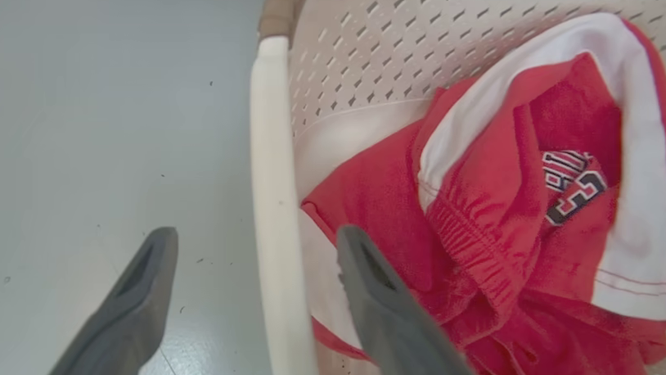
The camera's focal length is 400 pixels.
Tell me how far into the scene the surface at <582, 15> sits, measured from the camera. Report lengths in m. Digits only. 0.206
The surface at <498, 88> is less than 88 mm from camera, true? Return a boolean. false
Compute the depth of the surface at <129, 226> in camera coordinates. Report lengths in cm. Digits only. 23.7
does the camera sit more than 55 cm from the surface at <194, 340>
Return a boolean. false
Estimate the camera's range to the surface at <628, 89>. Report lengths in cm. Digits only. 21.6
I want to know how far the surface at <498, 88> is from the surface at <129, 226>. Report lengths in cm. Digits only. 22.2
